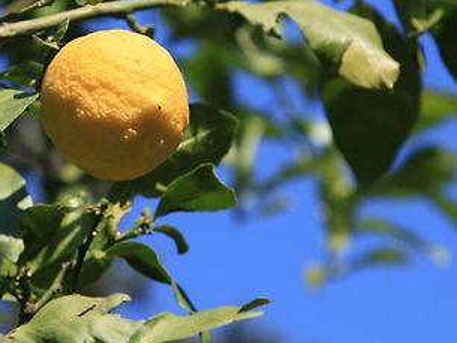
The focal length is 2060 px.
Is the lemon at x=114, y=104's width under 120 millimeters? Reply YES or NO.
YES
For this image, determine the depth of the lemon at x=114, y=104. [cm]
88.2 centimeters.
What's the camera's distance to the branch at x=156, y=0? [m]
1.011 meters.
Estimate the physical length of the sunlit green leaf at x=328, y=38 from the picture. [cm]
I'd say 8.8 centimeters.
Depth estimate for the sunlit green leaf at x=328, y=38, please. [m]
1.001 meters from the camera.
